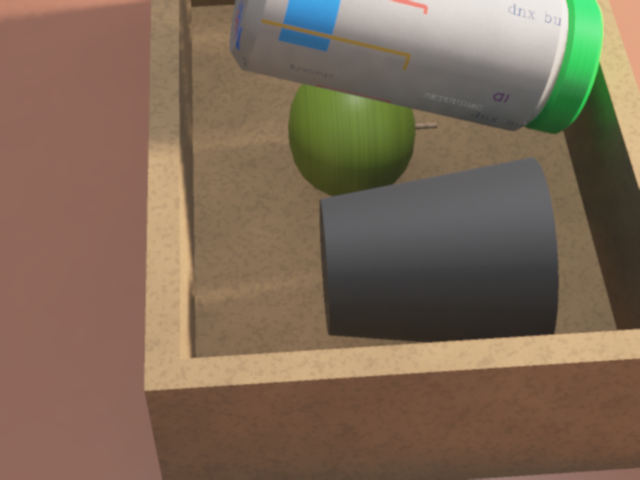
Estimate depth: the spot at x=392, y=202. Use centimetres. 50.3 cm from the camera.
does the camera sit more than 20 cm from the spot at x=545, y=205 yes
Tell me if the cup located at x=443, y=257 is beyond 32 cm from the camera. yes
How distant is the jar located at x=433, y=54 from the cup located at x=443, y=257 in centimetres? I'd say 8.1 cm.
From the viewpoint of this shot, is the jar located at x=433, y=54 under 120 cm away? yes
